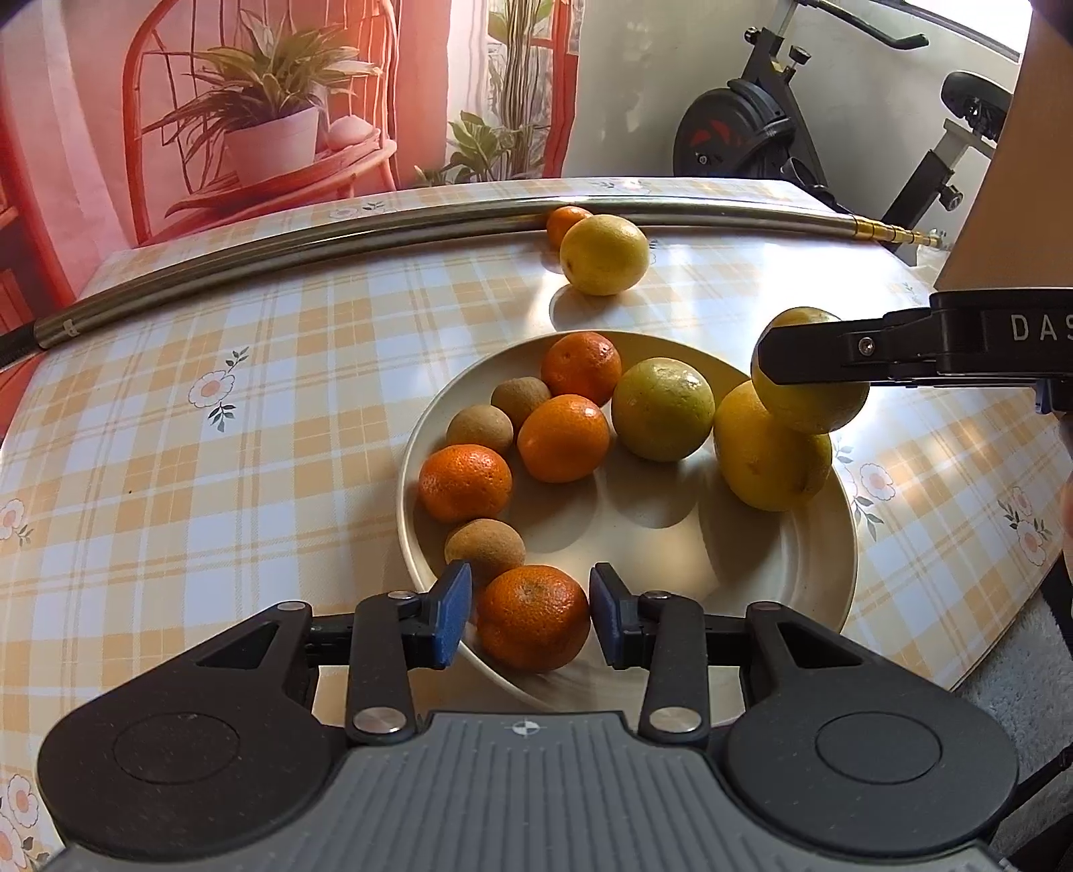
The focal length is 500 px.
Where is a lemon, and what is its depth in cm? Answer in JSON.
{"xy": [604, 255], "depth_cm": 29.4}
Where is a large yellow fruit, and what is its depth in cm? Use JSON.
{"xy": [765, 450], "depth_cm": 19.0}
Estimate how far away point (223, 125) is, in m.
0.43
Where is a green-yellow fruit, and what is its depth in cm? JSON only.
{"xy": [661, 410], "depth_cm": 21.2}
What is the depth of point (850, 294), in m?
0.38
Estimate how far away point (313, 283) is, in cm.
32.6
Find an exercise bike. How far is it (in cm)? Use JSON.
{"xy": [772, 121], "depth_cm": 93.2}
